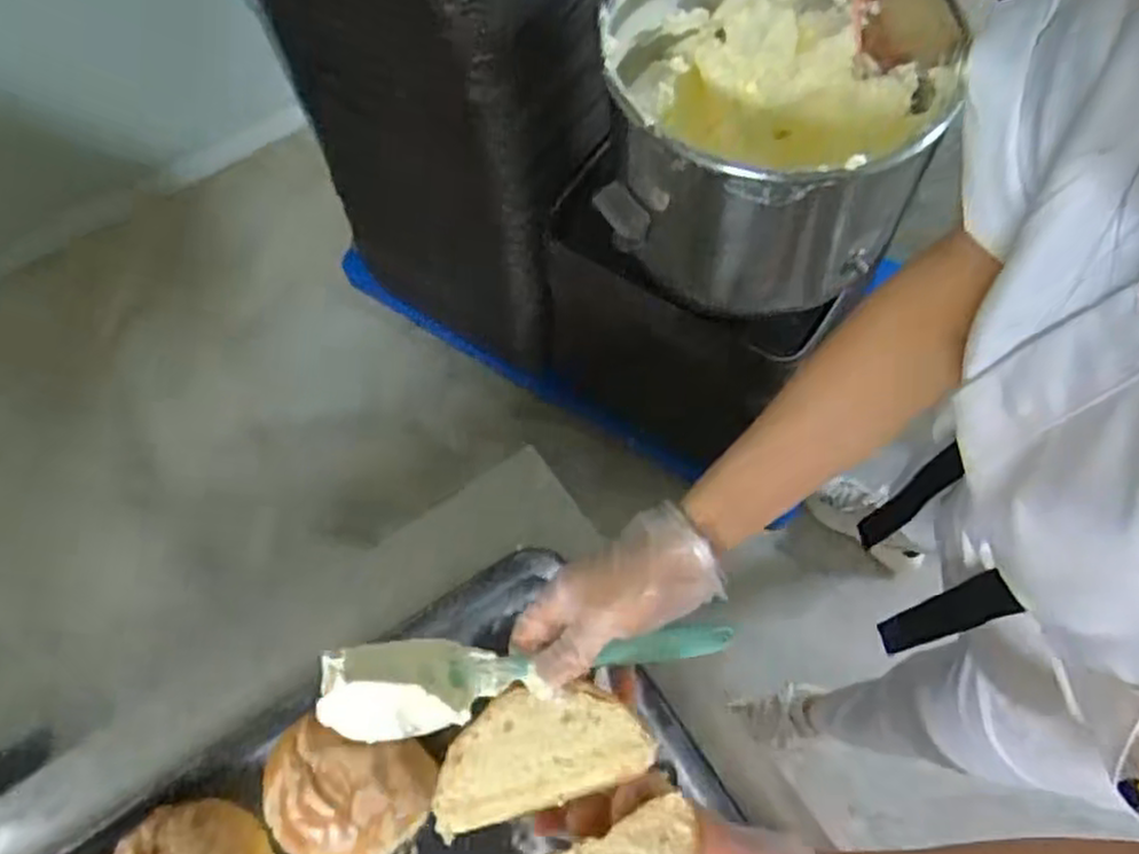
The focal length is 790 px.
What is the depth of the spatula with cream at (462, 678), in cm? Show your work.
Opposite edges: (319, 691), (720, 650)
Actual size ~ 23.5 cm
Apparent size = sqrt((720 - 319)**2 + (691 - 650)**2) = 403 px
Depth = focal length * actual size / apparent size = 790 * 23.5 / 403 = 46.1 cm
